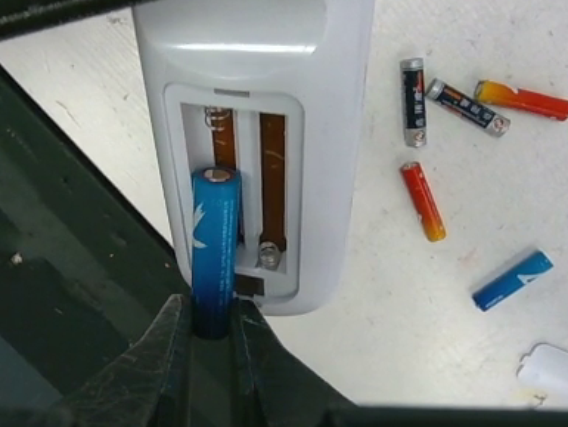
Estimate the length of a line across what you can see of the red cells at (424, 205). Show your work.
Physical size ≈ 4.4 cm
Edge pixels: (408, 163), (438, 239)
Size in pixels = √((438 - 408)² + (239 - 163)²) = 82 px
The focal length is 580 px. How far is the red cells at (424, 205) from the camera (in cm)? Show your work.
Depth = focal length · physical size / size in pixels = 580 · 4.4 / 82 = 31.1 cm
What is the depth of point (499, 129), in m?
0.279
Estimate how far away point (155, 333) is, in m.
0.111
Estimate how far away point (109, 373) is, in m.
0.092
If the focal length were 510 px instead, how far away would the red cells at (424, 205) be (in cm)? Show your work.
Depth = focal length · physical size / size in pixels = 510 · 4.4 / 82 = 27.4 cm
